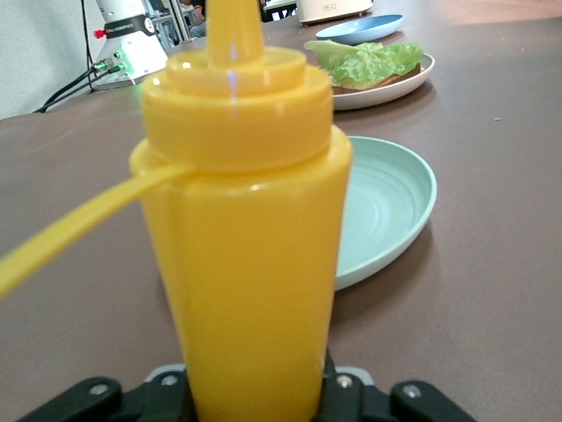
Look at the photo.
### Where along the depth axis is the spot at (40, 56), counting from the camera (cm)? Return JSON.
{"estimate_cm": 117.5}

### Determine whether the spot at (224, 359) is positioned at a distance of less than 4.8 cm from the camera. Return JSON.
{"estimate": false}

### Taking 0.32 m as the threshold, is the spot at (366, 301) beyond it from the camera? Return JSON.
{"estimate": false}

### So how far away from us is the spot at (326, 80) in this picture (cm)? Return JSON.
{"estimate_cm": 8.0}

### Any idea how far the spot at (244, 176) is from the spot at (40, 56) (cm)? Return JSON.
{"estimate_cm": 139.0}

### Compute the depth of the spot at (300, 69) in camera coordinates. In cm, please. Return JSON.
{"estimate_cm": 7.7}

